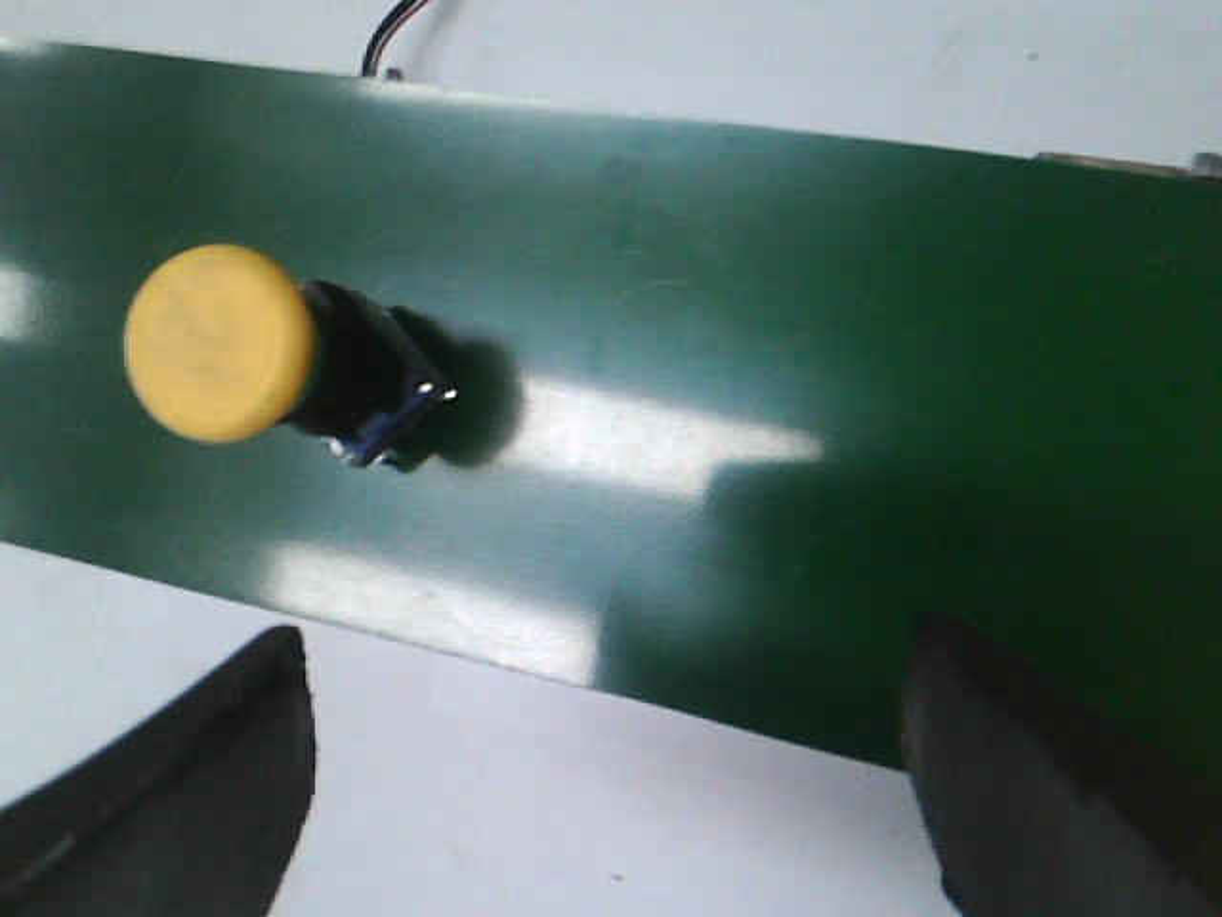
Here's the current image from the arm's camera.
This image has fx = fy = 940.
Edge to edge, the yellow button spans 3 centimeters.
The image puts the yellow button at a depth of 13 centimeters.
